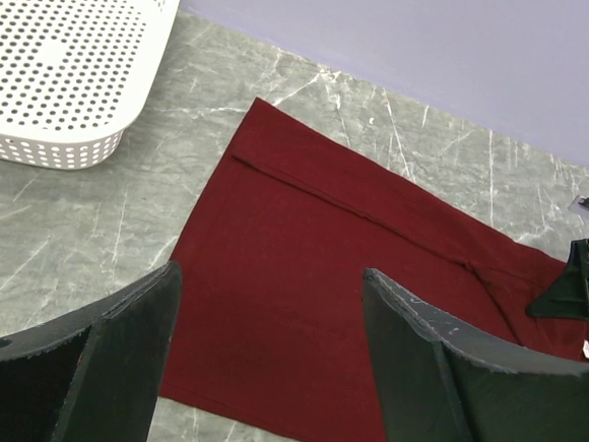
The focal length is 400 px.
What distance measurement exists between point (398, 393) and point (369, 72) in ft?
2.112

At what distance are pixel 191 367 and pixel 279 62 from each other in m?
0.456

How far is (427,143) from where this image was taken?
66.1cm

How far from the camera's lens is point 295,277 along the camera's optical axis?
0.442 metres

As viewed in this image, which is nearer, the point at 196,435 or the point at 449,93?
the point at 196,435

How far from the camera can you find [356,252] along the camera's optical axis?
0.494 metres

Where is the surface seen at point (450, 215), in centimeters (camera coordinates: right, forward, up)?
(22.7, 58.3, 0.7)

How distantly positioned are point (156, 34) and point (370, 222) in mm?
336

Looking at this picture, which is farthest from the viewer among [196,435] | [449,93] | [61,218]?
[449,93]

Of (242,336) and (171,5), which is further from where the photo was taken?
(171,5)

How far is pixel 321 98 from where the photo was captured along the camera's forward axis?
0.607 m

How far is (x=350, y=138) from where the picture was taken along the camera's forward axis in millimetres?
591

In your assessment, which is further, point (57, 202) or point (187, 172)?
point (187, 172)

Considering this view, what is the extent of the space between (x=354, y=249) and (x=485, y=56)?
401mm

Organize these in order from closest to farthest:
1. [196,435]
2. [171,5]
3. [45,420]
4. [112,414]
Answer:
[45,420]
[112,414]
[196,435]
[171,5]

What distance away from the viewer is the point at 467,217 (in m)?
0.595

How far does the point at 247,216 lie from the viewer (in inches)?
17.89

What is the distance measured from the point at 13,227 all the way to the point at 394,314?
0.376m

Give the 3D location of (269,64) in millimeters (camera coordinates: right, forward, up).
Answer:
(-37, 596, 234)

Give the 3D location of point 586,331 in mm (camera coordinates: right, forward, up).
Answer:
(437, 595, -166)

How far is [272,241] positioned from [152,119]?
203 millimetres

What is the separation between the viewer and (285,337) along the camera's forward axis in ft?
1.334

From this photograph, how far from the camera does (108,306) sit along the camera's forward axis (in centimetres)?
10.0
